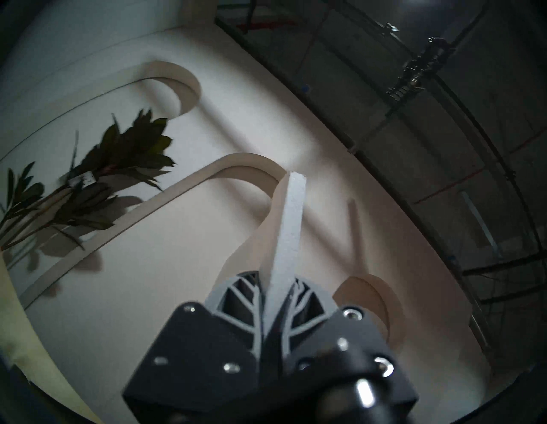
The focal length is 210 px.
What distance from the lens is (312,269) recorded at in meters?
1.446

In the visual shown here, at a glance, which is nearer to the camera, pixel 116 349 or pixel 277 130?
pixel 116 349

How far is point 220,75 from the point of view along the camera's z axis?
190.3 centimetres

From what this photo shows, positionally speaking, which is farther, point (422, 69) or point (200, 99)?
point (200, 99)

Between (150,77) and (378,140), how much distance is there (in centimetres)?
313.4

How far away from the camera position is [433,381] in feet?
4.593

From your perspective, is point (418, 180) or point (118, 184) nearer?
point (118, 184)

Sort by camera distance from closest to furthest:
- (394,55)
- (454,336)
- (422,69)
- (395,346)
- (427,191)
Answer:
(422,69) < (395,346) < (454,336) < (394,55) < (427,191)

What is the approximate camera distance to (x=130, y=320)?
1.128 metres

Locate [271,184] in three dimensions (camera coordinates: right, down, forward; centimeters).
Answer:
(0.5, -23.6, 183.9)

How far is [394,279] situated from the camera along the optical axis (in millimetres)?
1664

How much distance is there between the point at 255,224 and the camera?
1.641m

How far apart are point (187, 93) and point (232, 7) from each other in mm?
2352

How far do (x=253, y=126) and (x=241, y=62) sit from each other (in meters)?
0.943

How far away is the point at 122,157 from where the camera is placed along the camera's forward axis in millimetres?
1030

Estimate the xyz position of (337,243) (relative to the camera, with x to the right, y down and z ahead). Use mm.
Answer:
(526, 251, 1605)

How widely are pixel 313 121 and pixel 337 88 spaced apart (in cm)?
143.0

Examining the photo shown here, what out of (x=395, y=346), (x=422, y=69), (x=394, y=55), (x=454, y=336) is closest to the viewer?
(x=422, y=69)

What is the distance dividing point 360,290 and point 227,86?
221.6cm

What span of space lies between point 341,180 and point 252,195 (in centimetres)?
84.0

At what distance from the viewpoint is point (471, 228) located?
9.573 feet

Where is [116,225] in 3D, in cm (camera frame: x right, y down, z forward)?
(-95.5, 8.5, 119.5)

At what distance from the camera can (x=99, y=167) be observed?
1.053 metres
